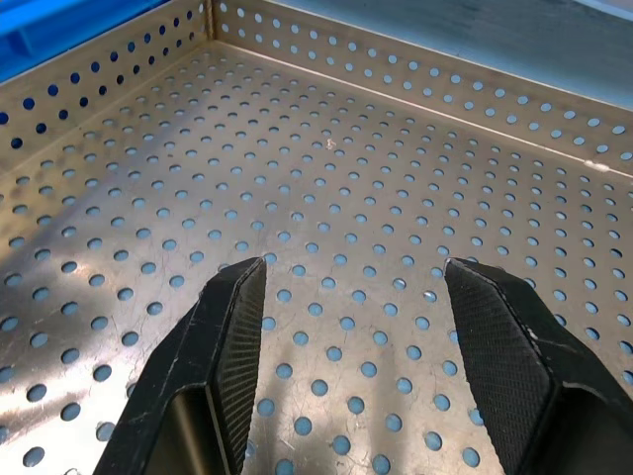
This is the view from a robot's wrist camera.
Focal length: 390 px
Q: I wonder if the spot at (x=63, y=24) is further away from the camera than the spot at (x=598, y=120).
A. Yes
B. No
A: B. No
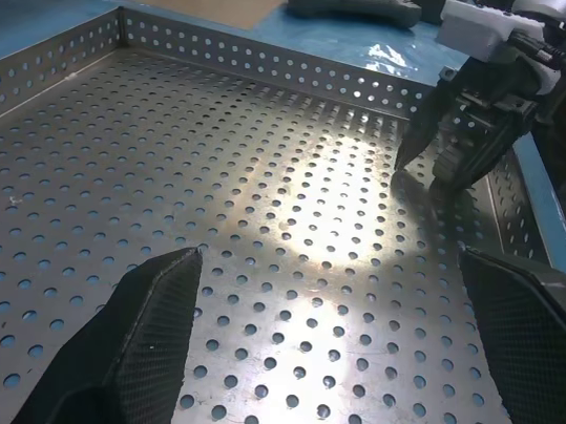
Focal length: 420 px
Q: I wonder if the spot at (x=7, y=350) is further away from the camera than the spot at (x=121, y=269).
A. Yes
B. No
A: B. No
